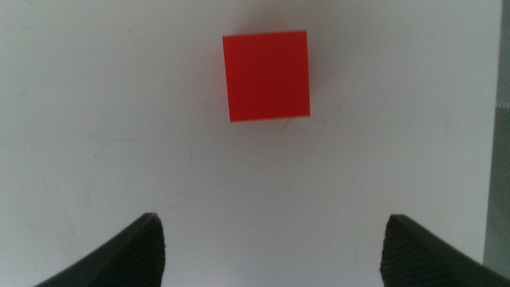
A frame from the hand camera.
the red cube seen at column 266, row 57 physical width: 47 mm
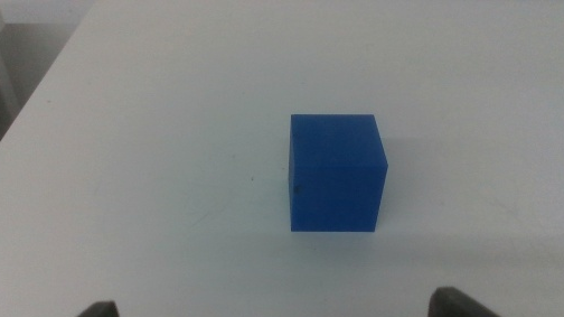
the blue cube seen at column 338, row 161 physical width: 49 mm
